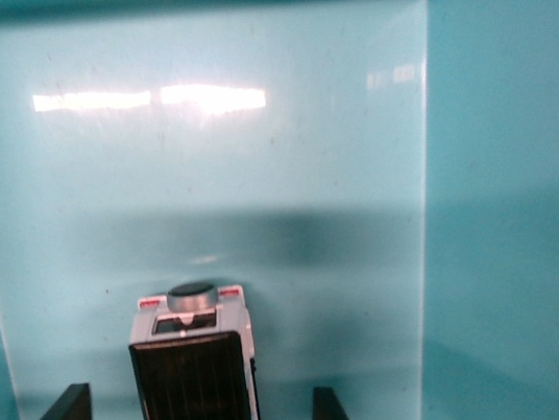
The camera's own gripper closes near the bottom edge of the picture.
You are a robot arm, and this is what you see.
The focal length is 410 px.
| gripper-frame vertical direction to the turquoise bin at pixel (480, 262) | Up |
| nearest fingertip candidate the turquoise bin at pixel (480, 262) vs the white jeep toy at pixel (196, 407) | The white jeep toy |
